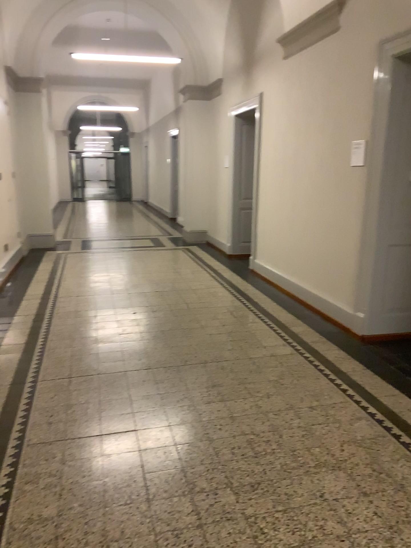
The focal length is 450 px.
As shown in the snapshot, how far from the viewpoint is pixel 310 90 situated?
4879 millimetres

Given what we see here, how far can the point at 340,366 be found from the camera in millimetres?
3545

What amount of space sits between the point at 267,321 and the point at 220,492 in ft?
8.37

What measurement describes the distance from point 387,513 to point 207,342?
86.2 inches

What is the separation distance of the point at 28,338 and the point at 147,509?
2.50 metres

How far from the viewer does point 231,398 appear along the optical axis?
3.06m

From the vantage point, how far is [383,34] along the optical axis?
3701 millimetres

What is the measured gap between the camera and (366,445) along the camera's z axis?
8.34ft

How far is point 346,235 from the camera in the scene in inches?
173

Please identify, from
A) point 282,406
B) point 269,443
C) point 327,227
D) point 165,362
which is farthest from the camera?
point 327,227

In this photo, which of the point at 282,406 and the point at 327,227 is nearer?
the point at 282,406

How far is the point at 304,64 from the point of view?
498 centimetres

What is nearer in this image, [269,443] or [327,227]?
[269,443]

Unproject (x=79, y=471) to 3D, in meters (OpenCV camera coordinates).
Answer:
(-0.64, 1.03, 2.30)

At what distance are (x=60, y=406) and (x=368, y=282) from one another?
2.68 meters

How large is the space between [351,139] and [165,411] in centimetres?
295

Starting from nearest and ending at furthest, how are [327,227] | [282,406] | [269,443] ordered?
[269,443]
[282,406]
[327,227]

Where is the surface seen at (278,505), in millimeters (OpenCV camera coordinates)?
(338, 1090, 2084)

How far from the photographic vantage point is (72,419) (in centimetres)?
277

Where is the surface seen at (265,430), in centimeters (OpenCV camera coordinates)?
(36, 96, 269)

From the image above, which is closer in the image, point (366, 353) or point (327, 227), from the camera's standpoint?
point (366, 353)

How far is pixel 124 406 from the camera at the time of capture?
9.61 feet

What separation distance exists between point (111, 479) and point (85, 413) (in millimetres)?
678
